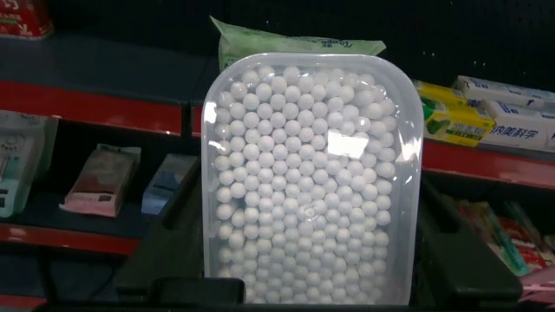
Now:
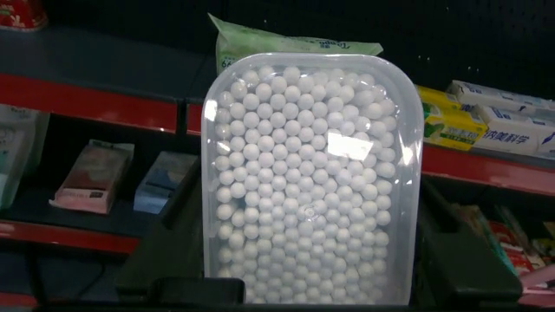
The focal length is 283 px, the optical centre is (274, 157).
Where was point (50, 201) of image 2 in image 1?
[60, 205]
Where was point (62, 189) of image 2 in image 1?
[72, 193]
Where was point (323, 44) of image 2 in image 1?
[326, 43]
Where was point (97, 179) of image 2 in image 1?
[105, 183]
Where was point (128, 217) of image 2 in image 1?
[136, 219]
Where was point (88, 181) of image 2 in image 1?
[97, 185]
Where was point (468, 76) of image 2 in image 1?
[474, 71]
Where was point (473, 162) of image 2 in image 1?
[481, 158]
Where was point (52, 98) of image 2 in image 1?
[59, 104]
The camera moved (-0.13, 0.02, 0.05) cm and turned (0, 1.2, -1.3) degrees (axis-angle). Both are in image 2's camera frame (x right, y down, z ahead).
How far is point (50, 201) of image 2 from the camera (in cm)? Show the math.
Same point in image 1: (60, 205)
Lens distortion: small
With the camera's turn undone = (60, 205) rotated by (0, -1.2, 1.3) degrees = (49, 201)
Shift in x = 49 - 50 = -1 px, too small to triangulate
Depth ≈ 65.8 cm
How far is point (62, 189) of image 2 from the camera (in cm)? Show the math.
Same point in image 1: (72, 193)
Lens distortion: small
With the camera's turn undone = (72, 193) rotated by (0, -1.2, 1.3) degrees = (62, 189)
Shift in x = 62 - 62 = 0 px, too small to triangulate
Depth ≈ 66.5 cm
